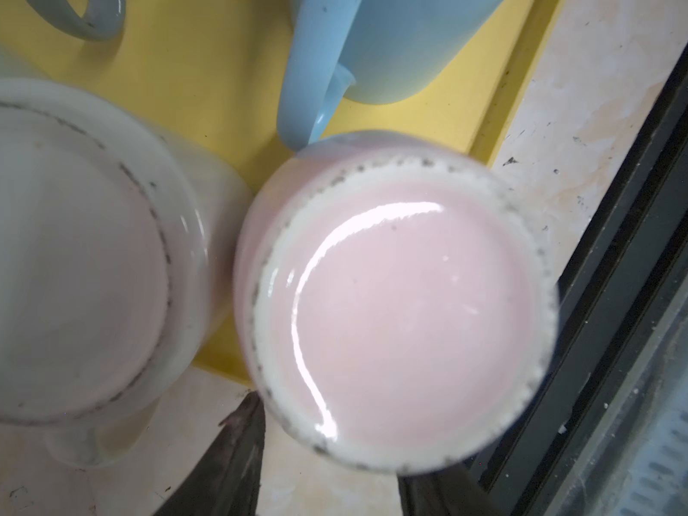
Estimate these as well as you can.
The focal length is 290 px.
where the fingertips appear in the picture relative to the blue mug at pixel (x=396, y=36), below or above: below
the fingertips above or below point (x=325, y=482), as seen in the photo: above
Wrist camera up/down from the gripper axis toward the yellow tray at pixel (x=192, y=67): up
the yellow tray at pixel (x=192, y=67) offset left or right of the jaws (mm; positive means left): 61
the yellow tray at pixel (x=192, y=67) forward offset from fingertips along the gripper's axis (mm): 93
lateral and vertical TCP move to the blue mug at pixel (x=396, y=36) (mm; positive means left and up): [-23, 103]
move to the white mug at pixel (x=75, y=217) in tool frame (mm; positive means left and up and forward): [57, 64, -1]
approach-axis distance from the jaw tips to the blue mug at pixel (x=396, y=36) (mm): 50
